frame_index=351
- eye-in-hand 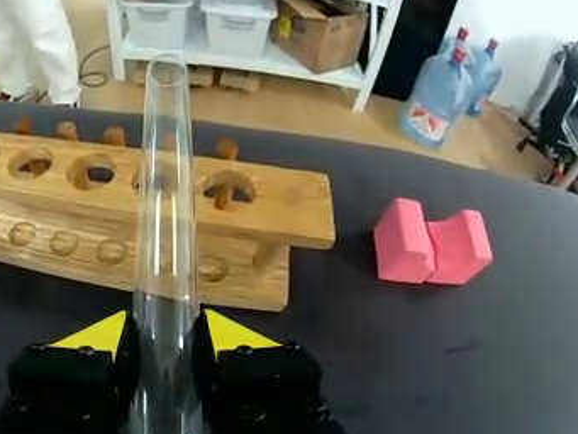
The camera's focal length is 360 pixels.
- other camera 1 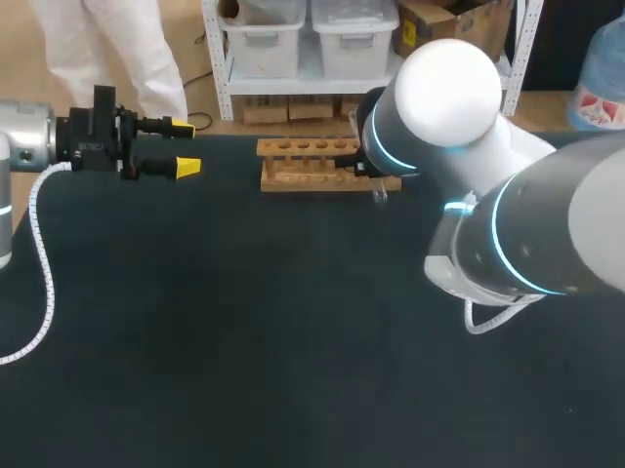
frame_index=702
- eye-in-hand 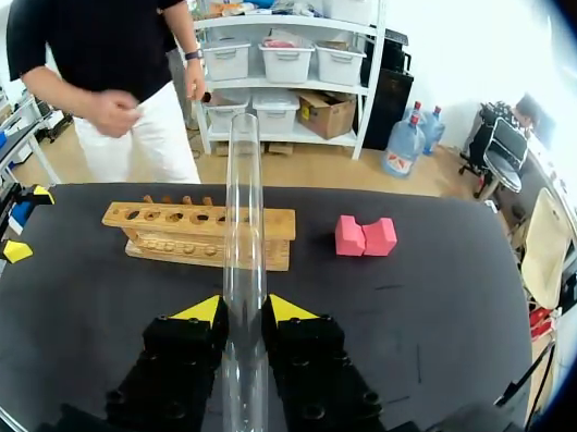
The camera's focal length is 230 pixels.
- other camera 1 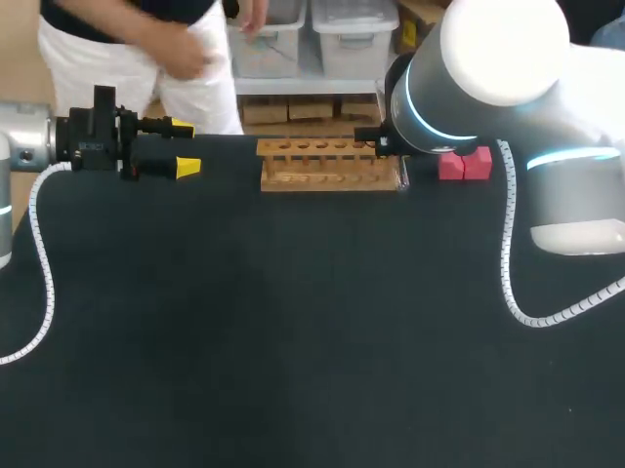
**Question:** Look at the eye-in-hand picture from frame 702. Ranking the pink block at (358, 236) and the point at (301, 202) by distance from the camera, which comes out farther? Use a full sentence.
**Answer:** Seen from the camera, of the pink block at (358, 236) and the point at (301, 202) the further one is the point at (301, 202).

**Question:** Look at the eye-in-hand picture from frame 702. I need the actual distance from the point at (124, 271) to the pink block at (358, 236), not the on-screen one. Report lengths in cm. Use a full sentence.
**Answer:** Going straight from the point at (124, 271) to the pink block at (358, 236) covers 33.8 centimetres.

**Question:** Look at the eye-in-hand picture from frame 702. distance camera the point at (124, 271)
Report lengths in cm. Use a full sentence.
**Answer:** As far as I can tell, the point at (124, 271) is 26.5 centimetres from the camera.

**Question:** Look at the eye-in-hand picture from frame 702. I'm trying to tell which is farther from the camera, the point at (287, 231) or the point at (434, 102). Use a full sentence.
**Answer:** As for the point at (287, 231) and the point at (434, 102), the farther away is the point at (434, 102).

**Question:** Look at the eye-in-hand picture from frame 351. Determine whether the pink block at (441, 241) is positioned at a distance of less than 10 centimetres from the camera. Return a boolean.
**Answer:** false

